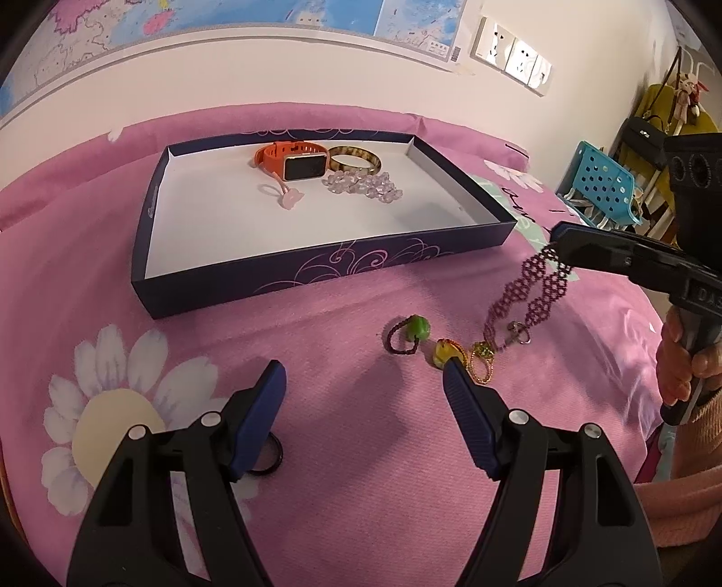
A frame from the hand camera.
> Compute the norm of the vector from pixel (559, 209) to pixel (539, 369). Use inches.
Roughly 14.5 inches.
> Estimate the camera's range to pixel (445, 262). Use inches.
Roughly 8.2 inches.
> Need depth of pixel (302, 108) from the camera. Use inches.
Roughly 11.5 inches.
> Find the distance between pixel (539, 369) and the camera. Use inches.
Roughly 6.3 inches.
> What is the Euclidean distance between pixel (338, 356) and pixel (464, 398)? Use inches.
Roughly 2.7 inches.
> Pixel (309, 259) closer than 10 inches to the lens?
Yep.
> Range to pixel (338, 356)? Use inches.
Roughly 5.5 inches.
